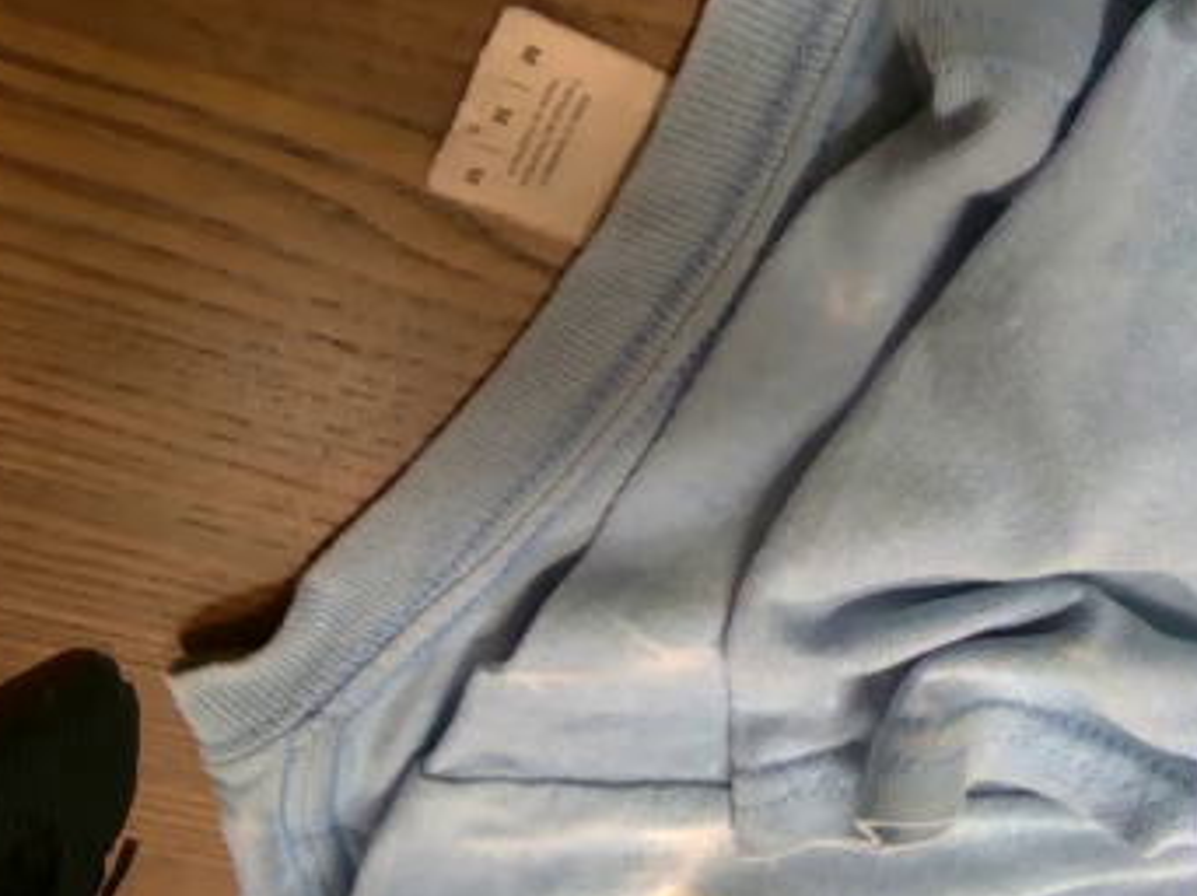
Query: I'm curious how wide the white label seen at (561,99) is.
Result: 0.022 m
